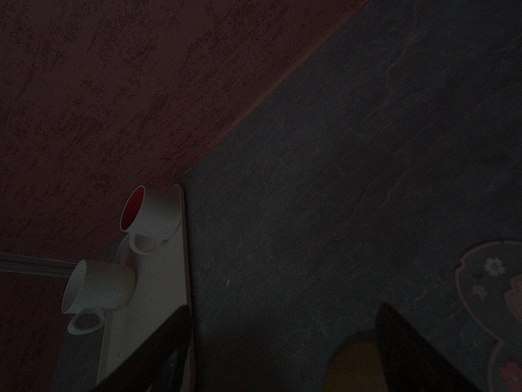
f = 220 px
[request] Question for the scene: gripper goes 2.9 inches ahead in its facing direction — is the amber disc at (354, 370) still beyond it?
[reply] No.
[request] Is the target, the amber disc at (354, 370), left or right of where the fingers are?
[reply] Right.
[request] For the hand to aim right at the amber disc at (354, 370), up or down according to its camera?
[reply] Down.
